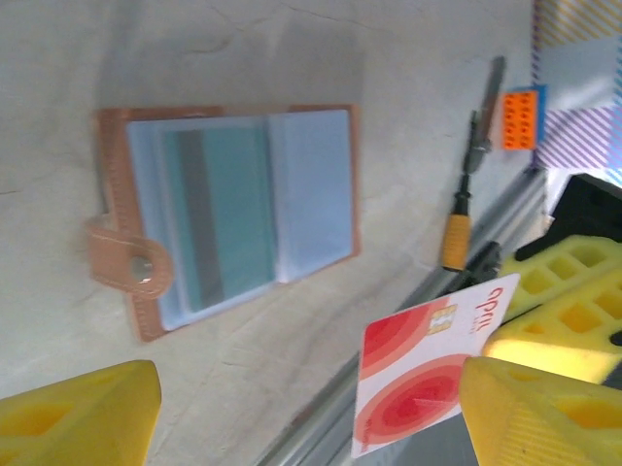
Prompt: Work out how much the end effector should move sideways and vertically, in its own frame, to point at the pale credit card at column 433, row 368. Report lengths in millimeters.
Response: right 44 millimeters and down 27 millimeters

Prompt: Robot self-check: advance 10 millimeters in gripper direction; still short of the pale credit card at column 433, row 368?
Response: yes

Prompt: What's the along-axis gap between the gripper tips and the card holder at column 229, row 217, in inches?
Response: approximately 4.2 inches

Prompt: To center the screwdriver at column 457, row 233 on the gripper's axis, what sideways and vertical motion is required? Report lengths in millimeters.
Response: right 147 millimeters and down 89 millimeters

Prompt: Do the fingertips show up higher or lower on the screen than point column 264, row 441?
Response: higher

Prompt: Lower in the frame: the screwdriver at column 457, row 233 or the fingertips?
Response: the fingertips

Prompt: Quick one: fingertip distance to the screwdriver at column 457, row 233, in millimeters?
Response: approximately 316 millimeters

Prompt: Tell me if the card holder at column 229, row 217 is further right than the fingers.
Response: no

